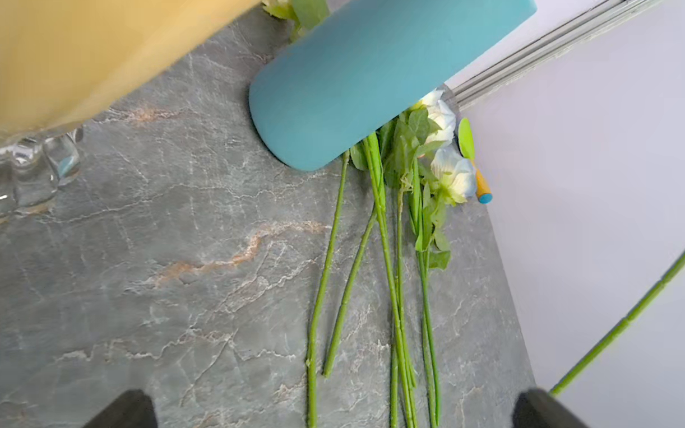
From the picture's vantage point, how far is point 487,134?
847mm

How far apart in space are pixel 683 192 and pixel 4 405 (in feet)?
2.778

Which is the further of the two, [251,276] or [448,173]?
[448,173]

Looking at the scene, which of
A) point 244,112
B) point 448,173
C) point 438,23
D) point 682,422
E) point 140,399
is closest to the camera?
point 140,399

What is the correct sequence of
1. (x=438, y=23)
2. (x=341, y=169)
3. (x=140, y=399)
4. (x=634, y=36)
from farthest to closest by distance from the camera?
(x=634, y=36)
(x=341, y=169)
(x=438, y=23)
(x=140, y=399)

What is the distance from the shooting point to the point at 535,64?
817mm

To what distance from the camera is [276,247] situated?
0.999ft

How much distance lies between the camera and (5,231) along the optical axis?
0.568ft

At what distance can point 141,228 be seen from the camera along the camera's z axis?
22.4 cm

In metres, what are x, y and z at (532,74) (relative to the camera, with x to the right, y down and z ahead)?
(0.408, -0.284, 0.819)

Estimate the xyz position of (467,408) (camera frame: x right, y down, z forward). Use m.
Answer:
(0.146, 0.213, 0.463)

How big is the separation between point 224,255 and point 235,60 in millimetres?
172

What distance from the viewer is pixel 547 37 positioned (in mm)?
795

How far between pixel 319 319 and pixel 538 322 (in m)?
0.552

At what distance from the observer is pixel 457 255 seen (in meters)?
0.589

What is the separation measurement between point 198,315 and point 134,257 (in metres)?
0.051

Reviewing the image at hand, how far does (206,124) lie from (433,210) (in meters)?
0.342

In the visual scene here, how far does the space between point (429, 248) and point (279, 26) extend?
320 millimetres

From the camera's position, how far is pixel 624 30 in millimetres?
730

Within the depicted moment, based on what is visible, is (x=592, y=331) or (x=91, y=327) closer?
(x=91, y=327)

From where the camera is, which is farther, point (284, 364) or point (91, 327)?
point (284, 364)

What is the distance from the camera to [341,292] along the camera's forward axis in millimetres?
351

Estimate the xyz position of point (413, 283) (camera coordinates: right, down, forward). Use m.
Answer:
(0.085, 0.076, 0.462)
